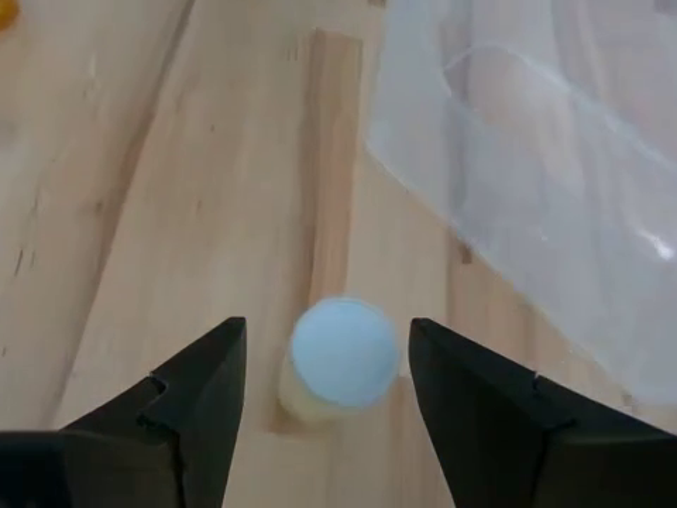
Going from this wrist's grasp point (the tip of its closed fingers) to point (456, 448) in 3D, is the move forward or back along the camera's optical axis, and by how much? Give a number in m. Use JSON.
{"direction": "back", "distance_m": 0.024}

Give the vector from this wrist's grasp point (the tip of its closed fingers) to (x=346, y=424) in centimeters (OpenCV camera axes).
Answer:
(0.3, 4.1, 5.2)

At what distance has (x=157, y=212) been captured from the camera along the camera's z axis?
181 millimetres

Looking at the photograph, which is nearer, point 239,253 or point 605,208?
point 239,253

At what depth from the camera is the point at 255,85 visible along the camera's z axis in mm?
221

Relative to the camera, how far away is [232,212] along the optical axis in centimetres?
18.8

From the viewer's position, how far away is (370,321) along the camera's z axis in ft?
0.369

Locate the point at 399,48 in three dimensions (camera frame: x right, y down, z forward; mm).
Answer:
(33, -111, 252)

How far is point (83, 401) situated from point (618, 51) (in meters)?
0.332

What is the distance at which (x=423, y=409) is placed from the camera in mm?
100

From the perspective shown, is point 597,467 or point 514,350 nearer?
point 597,467

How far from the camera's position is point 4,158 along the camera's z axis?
0.178 m

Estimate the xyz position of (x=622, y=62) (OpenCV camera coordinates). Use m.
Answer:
(0.163, -0.111, 0.280)

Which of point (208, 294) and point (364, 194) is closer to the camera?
point (208, 294)

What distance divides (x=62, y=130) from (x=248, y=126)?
0.082 meters

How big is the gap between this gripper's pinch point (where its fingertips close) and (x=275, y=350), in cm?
6.4

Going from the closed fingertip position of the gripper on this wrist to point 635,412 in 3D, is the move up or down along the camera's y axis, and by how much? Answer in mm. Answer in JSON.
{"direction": "down", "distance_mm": 42}

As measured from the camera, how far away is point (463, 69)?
0.832ft

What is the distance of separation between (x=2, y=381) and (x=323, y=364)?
0.118 metres

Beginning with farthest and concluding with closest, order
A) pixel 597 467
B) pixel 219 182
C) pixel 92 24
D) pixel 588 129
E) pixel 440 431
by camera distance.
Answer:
pixel 588 129
pixel 92 24
pixel 219 182
pixel 440 431
pixel 597 467

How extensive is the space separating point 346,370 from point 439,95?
0.181 meters

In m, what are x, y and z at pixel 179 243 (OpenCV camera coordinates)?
(-0.064, -0.004, 0.178)

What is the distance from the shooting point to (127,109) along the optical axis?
7.89 inches

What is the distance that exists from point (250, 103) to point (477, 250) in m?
0.124

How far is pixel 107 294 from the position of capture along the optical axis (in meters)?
0.163

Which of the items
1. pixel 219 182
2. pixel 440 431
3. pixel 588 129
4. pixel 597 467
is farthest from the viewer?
pixel 588 129

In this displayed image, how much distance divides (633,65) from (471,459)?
28.7 cm
